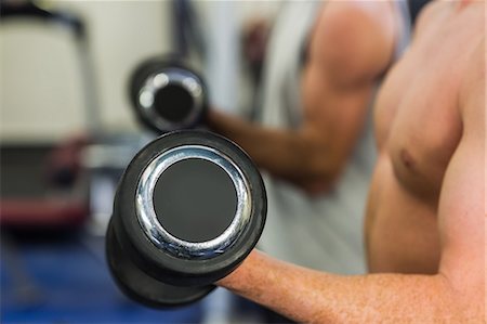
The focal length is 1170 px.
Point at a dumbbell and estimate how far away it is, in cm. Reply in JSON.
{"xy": [184, 217], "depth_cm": 115.0}
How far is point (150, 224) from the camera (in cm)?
112.1
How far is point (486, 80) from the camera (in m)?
1.24
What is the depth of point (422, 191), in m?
1.41
